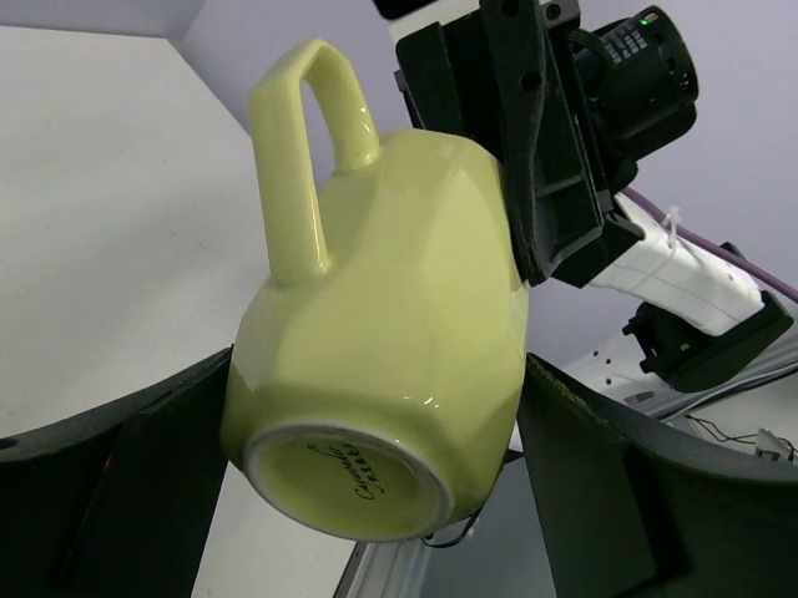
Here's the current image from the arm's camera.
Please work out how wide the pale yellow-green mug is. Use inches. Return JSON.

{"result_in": 2.7}

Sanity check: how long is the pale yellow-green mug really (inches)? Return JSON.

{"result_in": 4.4}

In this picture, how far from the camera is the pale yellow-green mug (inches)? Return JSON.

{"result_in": 3.8}

